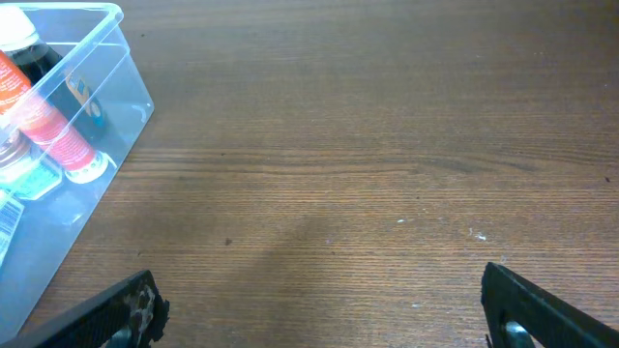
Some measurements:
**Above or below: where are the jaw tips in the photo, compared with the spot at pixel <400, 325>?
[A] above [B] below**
[A]

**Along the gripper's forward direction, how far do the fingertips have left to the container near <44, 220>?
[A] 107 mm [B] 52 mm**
[A]

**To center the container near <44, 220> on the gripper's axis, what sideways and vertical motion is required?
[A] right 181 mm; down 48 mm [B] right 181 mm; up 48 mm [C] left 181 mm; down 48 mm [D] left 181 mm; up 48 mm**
[C]

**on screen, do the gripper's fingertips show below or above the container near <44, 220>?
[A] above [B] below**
[B]

